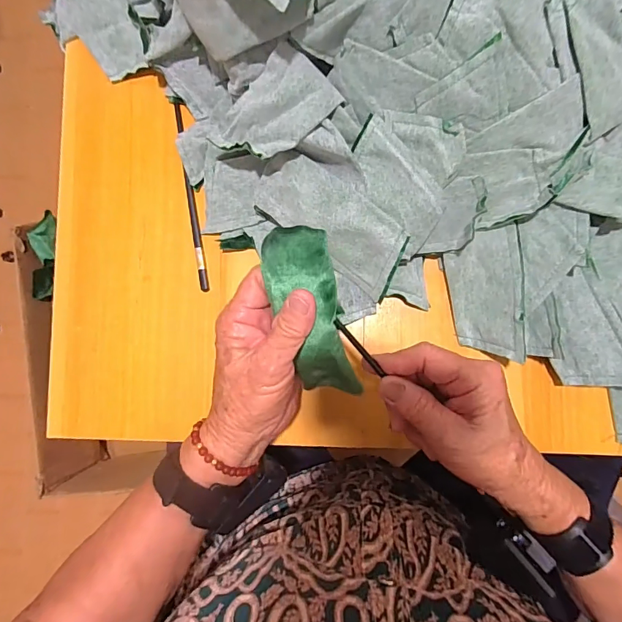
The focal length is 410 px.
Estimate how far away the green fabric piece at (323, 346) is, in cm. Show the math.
Edges: (287, 227), (324, 387)
Actual span ≈ 12.0 cm
Span in pixels = √((324 - 287)² + (387 - 227)²) = 164 px
Distance from the camera = focal length · actual span / span in pixels = 410 · 12.0 / 164 = 30.0 cm
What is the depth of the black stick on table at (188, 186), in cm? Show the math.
Edges: (176, 101), (205, 293)
Actual span ≈ 18.1 cm
Span in pixels = √((205 - 176)² + (293 - 101)²) = 194 px
Distance from the camera = focal length · actual span / span in pixels = 410 · 18.1 / 194 = 38.3 cm
